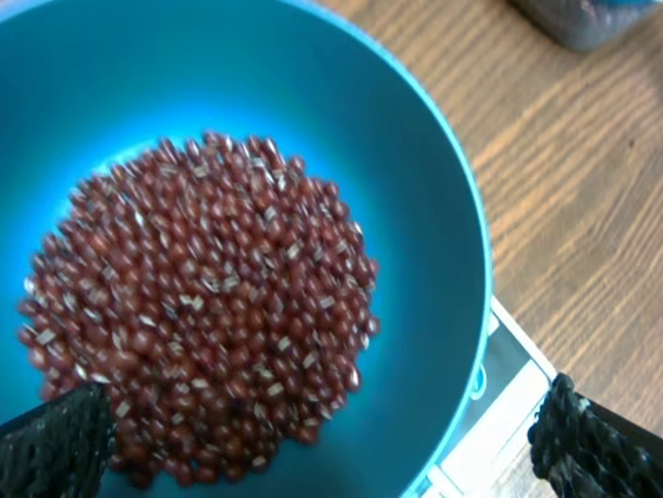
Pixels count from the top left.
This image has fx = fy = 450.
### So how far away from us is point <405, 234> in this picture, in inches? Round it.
It's about 7 inches away.

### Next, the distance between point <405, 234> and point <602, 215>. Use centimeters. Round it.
Roughly 15 centimeters.

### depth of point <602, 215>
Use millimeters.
It's about 255 millimeters away.

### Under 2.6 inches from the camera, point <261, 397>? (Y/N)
N.

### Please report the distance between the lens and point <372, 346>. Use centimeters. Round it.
I'd say 17 centimeters.

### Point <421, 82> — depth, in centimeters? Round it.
Depth: 26 centimeters.

